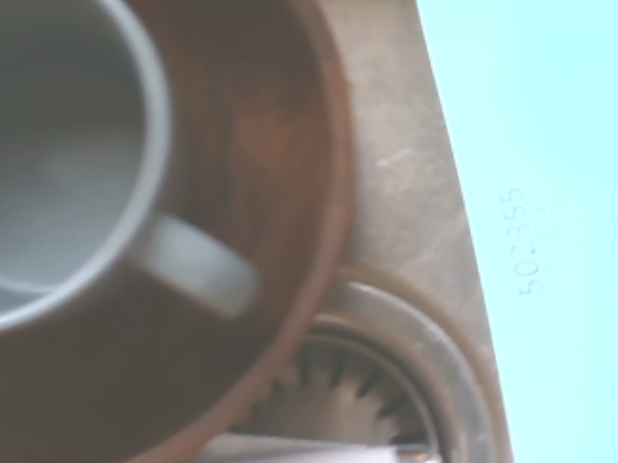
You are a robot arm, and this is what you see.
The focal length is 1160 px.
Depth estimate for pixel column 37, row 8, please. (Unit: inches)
Depth: 11.5 inches.

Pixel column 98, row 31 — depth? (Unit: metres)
Around 0.293 metres.

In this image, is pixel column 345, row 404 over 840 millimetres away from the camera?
Nope

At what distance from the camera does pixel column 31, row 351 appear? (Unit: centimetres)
The depth is 32.6 centimetres.

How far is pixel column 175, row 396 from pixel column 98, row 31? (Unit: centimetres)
Somewhere around 9.7 centimetres.

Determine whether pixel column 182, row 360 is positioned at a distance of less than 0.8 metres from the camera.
Yep

